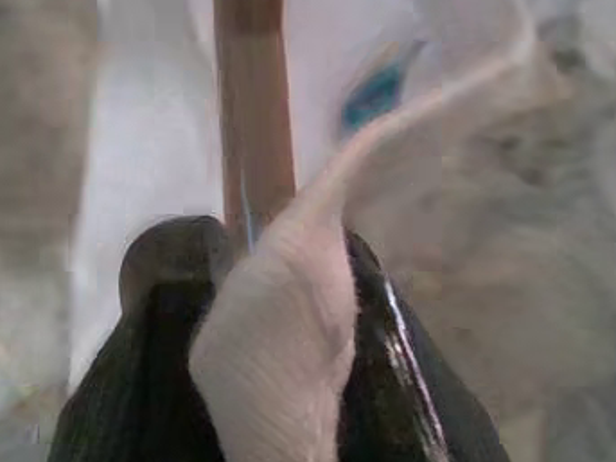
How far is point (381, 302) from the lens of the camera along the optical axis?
0.066 metres

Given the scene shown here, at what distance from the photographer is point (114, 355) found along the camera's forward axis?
6.3 cm

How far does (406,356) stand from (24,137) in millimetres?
827

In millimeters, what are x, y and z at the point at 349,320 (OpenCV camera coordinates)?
(3, 8, 62)

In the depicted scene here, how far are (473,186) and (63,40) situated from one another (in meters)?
0.518

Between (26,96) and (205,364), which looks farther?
(26,96)

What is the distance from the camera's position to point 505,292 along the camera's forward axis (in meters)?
0.823

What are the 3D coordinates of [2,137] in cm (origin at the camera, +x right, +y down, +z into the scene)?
(-35.5, -10.9, 80.5)

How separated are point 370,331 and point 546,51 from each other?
942mm

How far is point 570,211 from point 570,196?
1.8 centimetres

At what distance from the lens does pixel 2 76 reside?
2.727 ft

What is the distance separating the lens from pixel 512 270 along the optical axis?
834 millimetres

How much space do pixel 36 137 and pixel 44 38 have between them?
13.5cm

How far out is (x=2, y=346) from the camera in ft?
2.307

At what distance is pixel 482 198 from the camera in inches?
33.83

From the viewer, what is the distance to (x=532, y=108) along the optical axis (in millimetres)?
906

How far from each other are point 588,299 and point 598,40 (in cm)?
27.4

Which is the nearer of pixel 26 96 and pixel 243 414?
pixel 243 414

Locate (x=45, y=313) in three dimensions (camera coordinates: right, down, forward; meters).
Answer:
(-0.272, 0.086, 0.723)

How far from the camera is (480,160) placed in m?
0.875

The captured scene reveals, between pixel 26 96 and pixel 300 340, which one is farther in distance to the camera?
pixel 26 96
